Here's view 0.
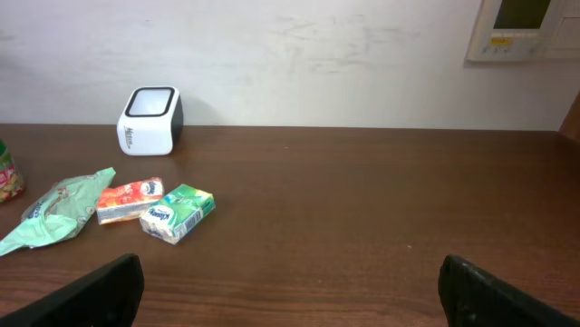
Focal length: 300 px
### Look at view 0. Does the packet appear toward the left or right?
left

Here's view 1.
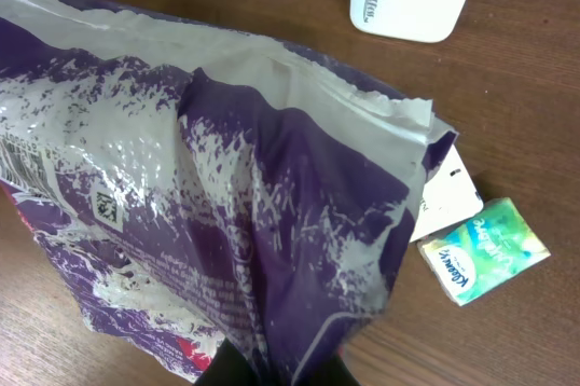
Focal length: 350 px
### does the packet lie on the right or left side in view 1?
right

